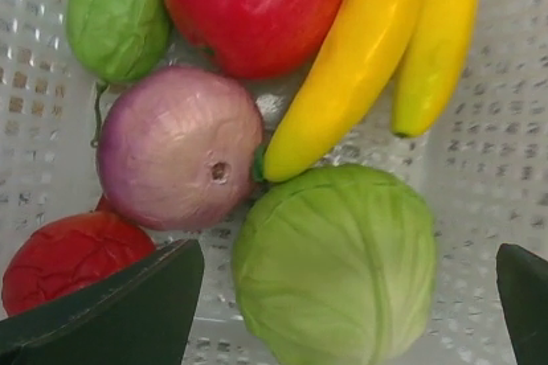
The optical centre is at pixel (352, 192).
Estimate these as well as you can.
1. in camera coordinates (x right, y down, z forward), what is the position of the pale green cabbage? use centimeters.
(-0.7, 2.9, 21.2)
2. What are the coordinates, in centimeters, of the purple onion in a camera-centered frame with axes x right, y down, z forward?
(-7.1, -1.8, 21.3)
